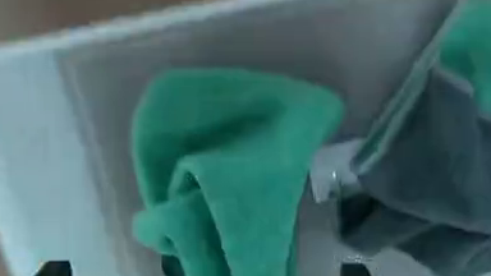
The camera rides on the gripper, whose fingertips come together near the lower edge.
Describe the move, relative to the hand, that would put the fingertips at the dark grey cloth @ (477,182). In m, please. 0.135 m to the right, then 0.001 m up, then 0.109 m forward
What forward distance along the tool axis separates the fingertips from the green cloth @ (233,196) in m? 0.093 m
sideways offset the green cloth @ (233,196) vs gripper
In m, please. 0.006 m to the right
